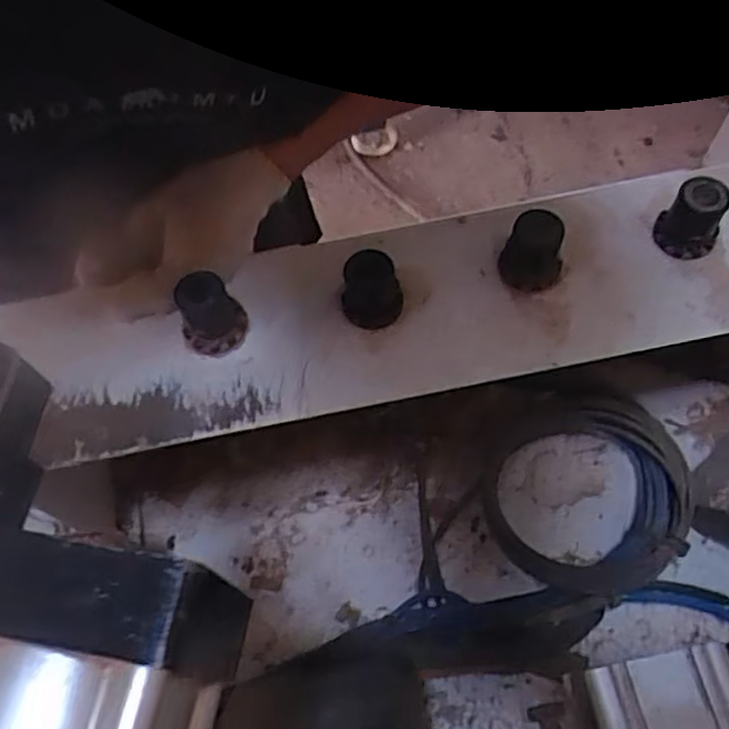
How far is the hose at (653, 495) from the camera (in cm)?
57.7
